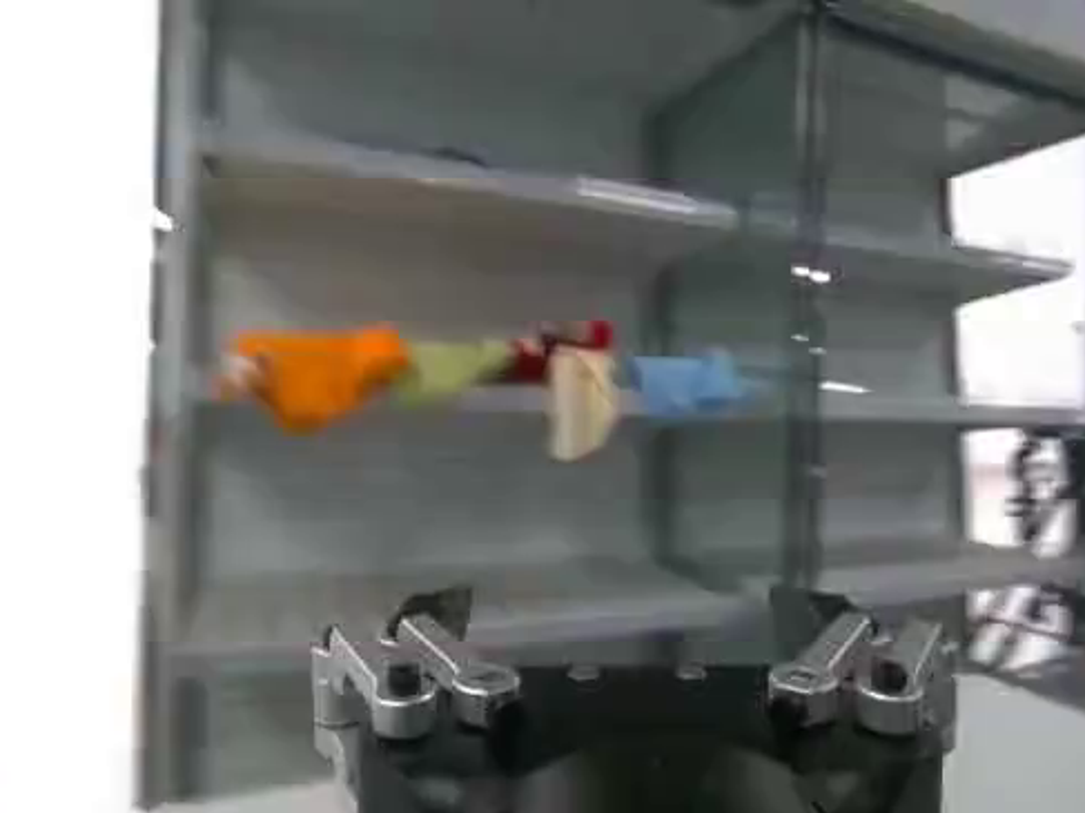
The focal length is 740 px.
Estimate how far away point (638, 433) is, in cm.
160.9
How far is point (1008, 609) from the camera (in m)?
2.06
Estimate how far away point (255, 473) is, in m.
1.32
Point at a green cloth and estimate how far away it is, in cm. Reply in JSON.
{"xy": [451, 366], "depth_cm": 105.6}
